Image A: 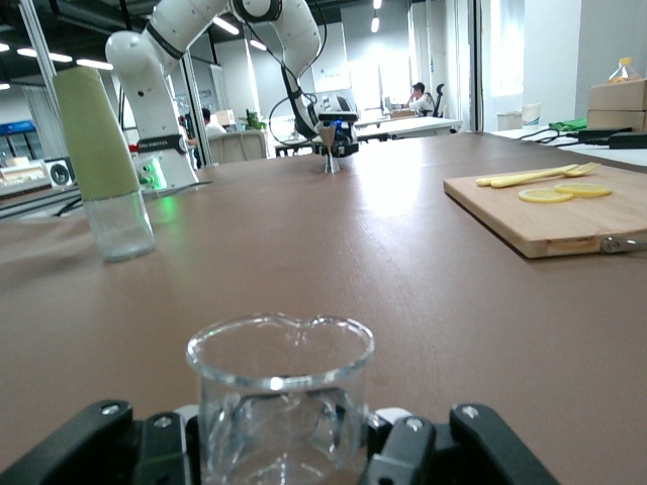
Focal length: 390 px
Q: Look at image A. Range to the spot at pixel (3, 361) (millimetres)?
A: 295 mm
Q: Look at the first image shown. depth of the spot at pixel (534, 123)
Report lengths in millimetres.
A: 1498 mm
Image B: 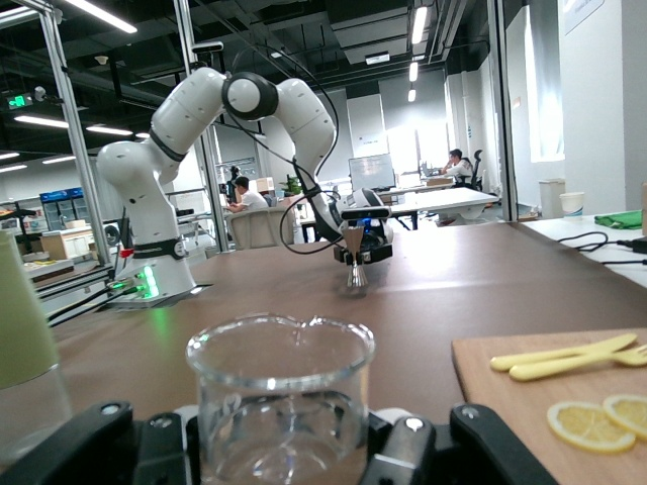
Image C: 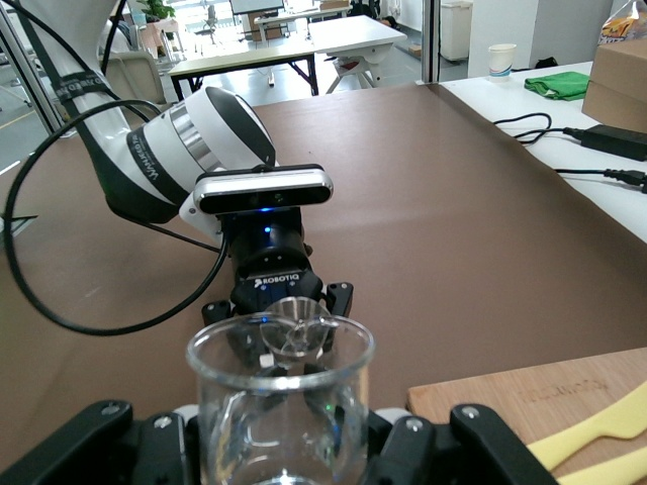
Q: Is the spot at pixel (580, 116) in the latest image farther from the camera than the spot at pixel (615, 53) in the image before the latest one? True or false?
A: false
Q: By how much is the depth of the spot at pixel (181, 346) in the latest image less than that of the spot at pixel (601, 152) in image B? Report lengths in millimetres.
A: 2166 mm
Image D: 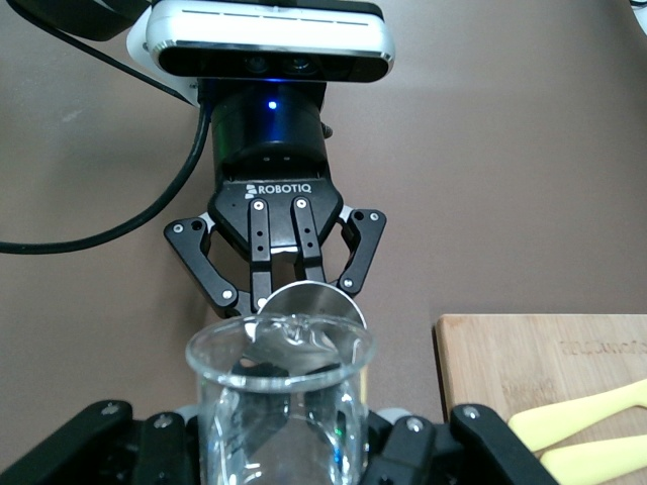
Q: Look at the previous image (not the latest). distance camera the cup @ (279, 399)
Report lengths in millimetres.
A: 110 mm
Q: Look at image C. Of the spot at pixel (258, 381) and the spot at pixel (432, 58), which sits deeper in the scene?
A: the spot at pixel (432, 58)
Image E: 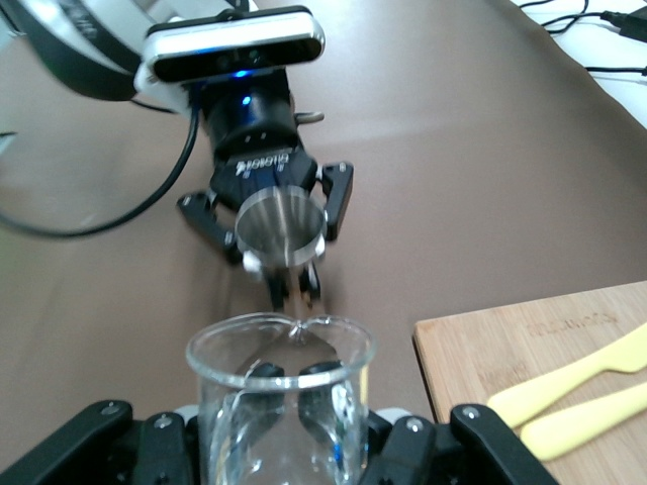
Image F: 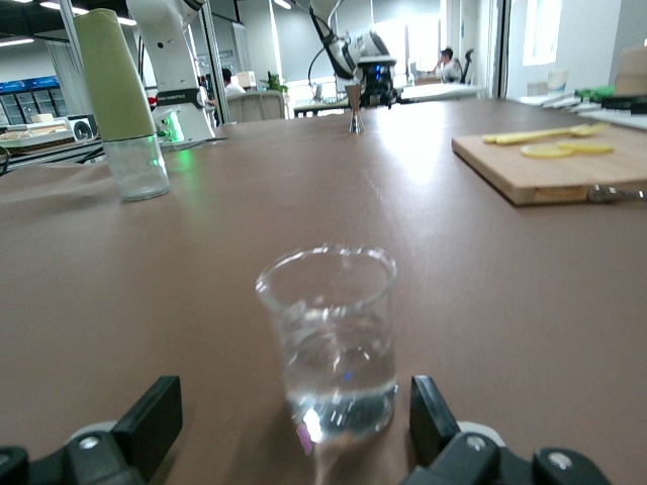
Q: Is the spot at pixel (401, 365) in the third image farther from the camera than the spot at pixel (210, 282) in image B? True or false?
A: false
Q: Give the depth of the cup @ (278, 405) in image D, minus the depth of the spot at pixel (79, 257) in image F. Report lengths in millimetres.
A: -246 mm
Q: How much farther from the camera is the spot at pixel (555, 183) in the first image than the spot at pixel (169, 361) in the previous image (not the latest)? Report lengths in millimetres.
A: 174 mm
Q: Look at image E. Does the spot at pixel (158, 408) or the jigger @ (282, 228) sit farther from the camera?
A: the spot at pixel (158, 408)
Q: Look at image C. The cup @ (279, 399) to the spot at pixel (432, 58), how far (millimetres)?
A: 1225 mm
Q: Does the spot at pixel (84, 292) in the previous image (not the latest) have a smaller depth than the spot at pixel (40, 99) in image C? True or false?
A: true
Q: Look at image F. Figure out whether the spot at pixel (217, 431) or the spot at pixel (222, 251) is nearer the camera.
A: the spot at pixel (217, 431)
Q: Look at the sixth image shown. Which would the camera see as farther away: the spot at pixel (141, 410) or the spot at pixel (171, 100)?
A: the spot at pixel (171, 100)
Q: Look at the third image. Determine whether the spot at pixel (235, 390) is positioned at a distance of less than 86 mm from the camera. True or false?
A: false
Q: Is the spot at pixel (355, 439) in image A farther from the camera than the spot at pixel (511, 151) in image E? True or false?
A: false
